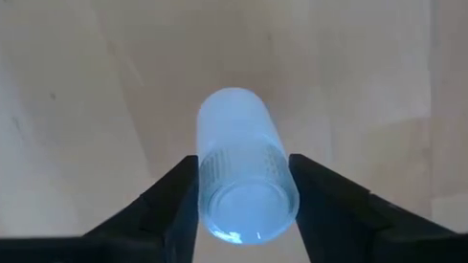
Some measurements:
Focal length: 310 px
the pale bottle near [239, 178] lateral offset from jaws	0.3 centimeters left
